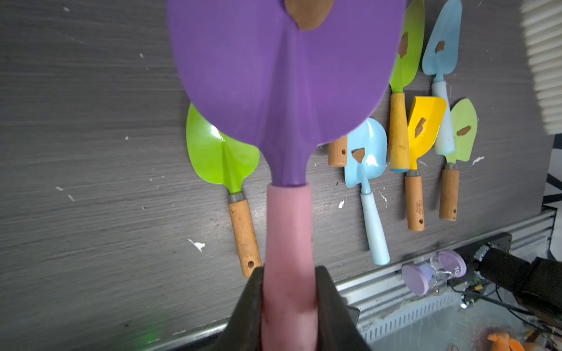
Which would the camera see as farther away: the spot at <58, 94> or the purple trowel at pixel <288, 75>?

spot at <58, 94>

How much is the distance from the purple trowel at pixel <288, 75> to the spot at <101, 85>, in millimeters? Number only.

197

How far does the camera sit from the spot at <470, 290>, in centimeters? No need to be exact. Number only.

41

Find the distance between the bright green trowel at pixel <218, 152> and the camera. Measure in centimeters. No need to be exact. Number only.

21

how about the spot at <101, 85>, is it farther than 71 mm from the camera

yes

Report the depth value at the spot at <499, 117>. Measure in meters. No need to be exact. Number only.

0.37

